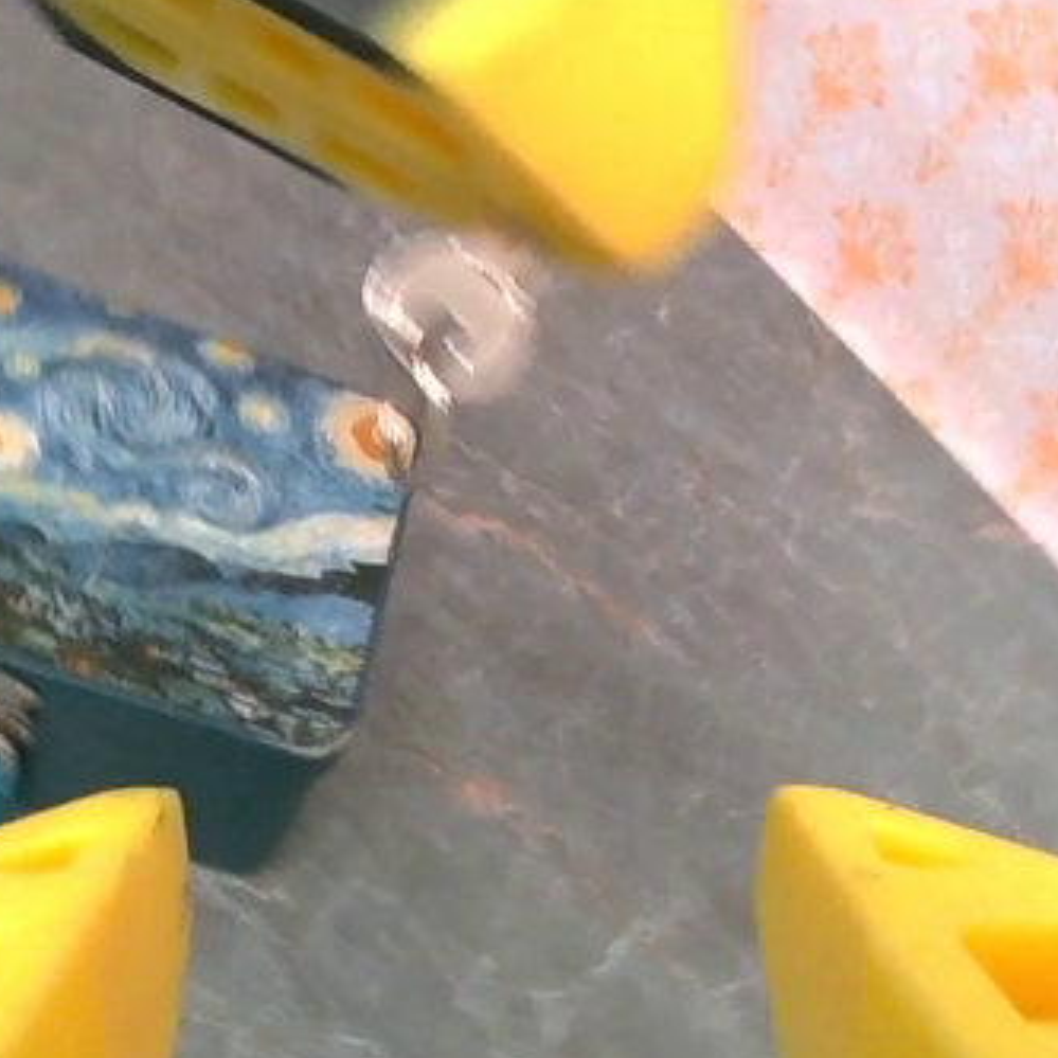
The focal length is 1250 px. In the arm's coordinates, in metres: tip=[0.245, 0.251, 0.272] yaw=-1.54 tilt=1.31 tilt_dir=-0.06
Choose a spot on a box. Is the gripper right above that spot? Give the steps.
Box: at (27, 541)
Where the gripper would land: below the picture
Error right in the picture ≈ -0.057 m
Error up in the picture ≈ 0.160 m
Picture right, in the arm's axes = (cos(yaw), sin(yaw)) = (cos(-1.54), sin(-1.54)) = (0.031, -1.000)
Picture up, in the arm's axes = (-sin(yaw), cos(yaw)) = (1.000, 0.031)
Move = error right × picture right + error up × picture up = -0.057 × (0.031, -1.000) + 0.160 × (1.000, 0.031) = (0.158, 0.062) m
New position = tip + move = (0.245, 0.251) + (0.158, 0.062) = (0.403, 0.313) m
Distance to move = √(0.158² + 0.062²) = 0.170 m
Lined up (within 0.02 m)? 0.170 ≥ 0.02, so no
